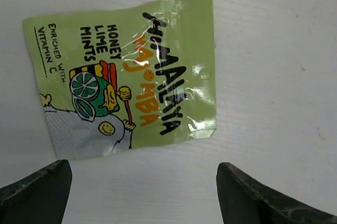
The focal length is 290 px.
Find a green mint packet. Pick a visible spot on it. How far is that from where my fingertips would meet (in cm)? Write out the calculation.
Where the fingertips would meet: pixel (142, 168), depth ≈ 14.9 cm
Green mint packet: pixel (124, 78), depth ≈ 17.0 cm
Ahead = object depth - fingertip depth = 17.0 - 14.9 = 2.1 cm
Right of the fingertips ≈ -1.1 cm
Down from the fingertips ≈ -5.1 cm
Distance = sqrt(ahead^2 + right^2 + down^2) = sqrt(2.1^2 + (-1.1)^2 + (-5.1)^2) = 5.6 cm
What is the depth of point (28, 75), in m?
0.170
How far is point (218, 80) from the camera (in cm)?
18.7
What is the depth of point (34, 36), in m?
0.161
